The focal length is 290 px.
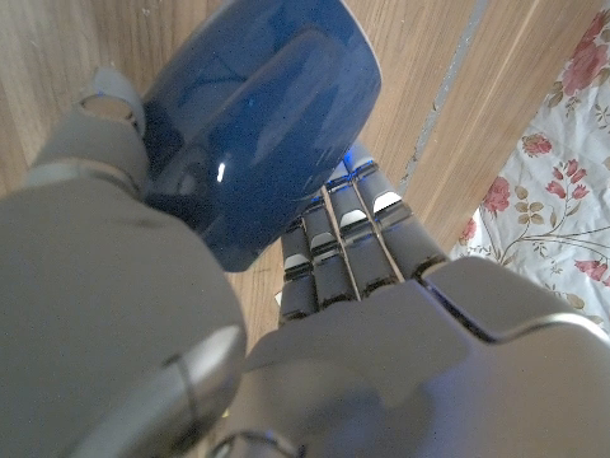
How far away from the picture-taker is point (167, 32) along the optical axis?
18.1cm

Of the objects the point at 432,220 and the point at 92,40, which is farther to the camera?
the point at 432,220

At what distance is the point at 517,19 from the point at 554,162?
0.742 ft

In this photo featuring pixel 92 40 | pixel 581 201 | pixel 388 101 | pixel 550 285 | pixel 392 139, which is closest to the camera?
pixel 92 40

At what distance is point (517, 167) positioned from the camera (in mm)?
471

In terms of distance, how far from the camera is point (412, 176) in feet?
1.237

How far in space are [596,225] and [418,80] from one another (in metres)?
0.349

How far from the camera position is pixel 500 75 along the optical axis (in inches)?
13.76

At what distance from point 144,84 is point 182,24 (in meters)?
0.041

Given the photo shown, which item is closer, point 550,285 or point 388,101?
point 388,101

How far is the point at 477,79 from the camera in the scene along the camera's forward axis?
1.092 feet

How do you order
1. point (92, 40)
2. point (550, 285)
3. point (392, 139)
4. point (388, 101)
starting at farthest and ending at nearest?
point (550, 285)
point (392, 139)
point (388, 101)
point (92, 40)

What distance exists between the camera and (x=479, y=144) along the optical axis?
1.358ft

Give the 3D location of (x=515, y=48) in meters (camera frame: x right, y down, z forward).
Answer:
(0.261, -0.204, 0.335)

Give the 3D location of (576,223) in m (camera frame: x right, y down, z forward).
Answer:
(0.416, -0.008, 0.402)

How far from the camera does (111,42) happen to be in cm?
17.2

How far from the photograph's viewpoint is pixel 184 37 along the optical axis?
185mm

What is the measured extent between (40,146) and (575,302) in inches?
25.62

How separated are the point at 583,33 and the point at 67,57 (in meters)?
0.606

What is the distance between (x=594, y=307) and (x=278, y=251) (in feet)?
1.590

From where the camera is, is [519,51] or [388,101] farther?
[519,51]

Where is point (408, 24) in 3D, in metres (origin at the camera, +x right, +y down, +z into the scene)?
(0.094, -0.167, 0.251)

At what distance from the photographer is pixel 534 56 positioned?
36.2 centimetres
